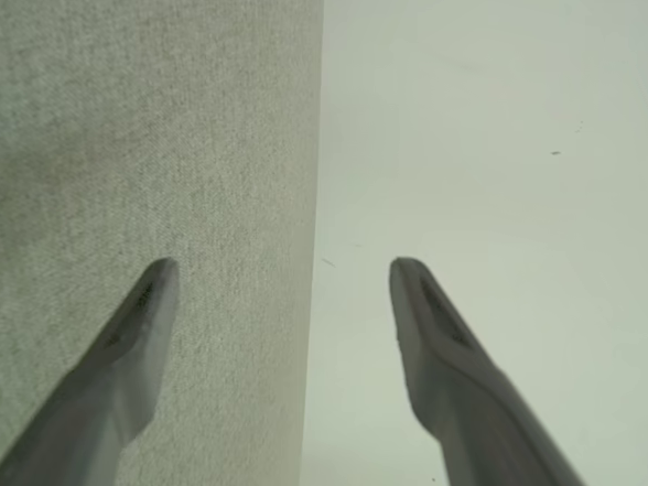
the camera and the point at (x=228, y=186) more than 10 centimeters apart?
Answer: Yes
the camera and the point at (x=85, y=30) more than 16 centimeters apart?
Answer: No
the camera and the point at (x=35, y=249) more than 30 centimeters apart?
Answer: No
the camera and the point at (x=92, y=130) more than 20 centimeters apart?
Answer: No
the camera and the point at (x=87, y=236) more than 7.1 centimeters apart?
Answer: Yes
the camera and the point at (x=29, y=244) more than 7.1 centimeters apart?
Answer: Yes
